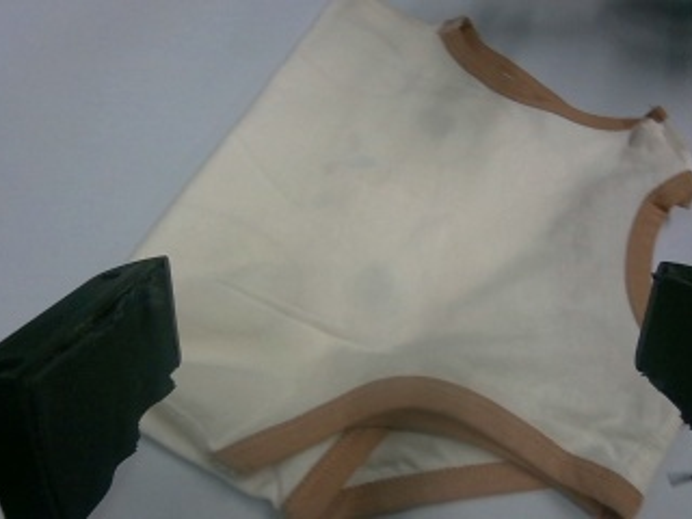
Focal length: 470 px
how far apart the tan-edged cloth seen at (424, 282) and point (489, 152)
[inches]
3.6 in
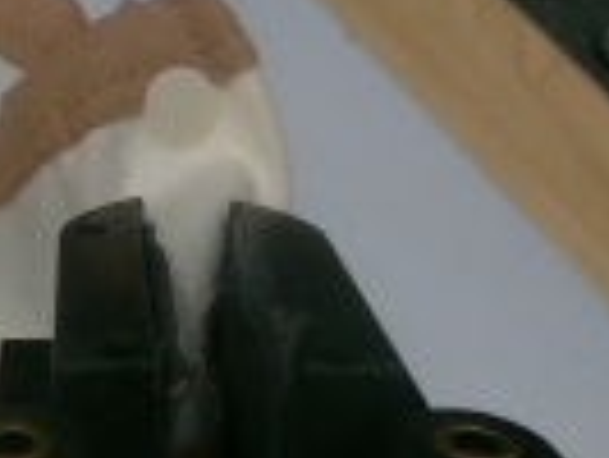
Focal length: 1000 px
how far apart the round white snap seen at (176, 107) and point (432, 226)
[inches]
8.8 in
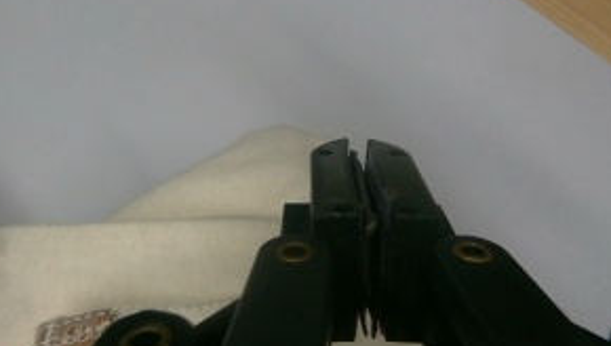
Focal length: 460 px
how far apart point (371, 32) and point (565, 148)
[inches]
4.3 in
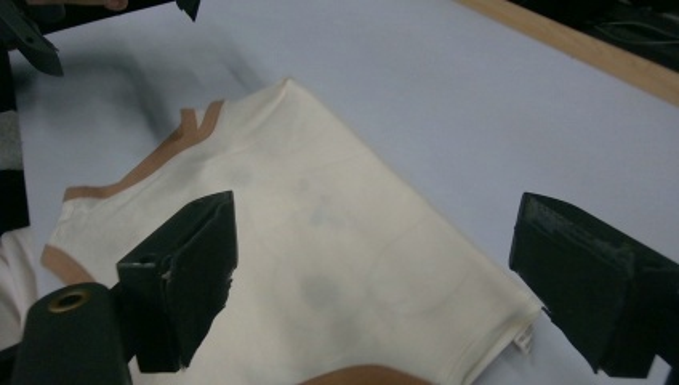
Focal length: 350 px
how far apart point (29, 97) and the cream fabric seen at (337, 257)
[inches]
14.1 in
